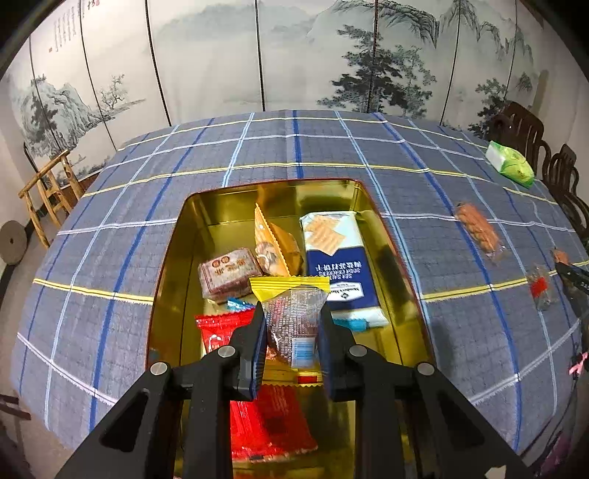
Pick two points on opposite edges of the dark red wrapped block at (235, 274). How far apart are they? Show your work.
Physical size ~ 5.1 cm
Endpoints: (201, 288), (259, 265)
Apparent size = sqrt((259 - 201)**2 + (288 - 265)**2) = 62 px
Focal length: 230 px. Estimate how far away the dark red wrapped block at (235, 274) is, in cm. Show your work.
Depth = focal length * physical size / apparent size = 230 * 5.1 / 62 = 18.9 cm
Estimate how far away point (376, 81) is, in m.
0.77
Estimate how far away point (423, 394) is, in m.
0.05
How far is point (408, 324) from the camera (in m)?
0.14
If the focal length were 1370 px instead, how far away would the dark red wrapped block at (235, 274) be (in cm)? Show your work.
Depth = focal length * physical size / apparent size = 1370 * 5.1 / 62 = 112.7 cm
